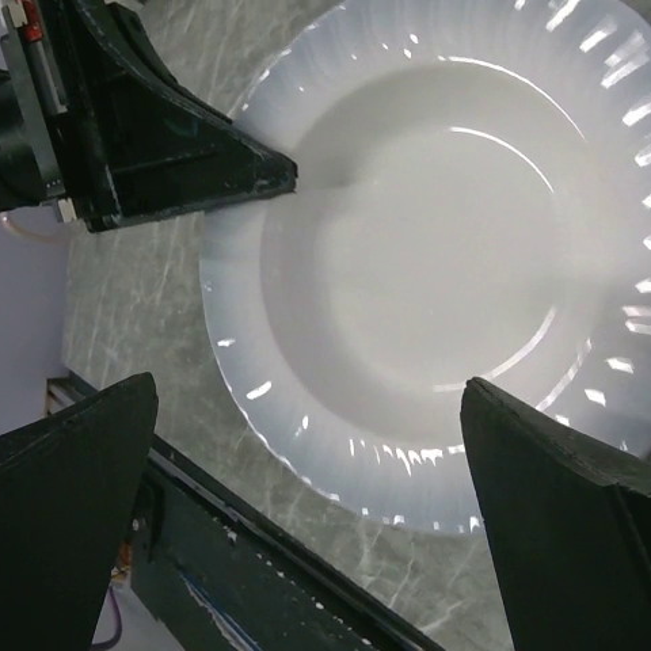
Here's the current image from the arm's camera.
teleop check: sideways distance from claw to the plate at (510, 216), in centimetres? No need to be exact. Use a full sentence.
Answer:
The off-center distance of the plate at (510, 216) from the gripper centerline is 8 cm right.
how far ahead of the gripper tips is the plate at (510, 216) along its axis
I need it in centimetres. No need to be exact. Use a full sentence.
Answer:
Projected onto the approach axis, the distance from the fingertips to the plate at (510, 216) comes to 8 cm.
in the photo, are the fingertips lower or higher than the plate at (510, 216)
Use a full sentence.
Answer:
The fingertips are lower in the photo.
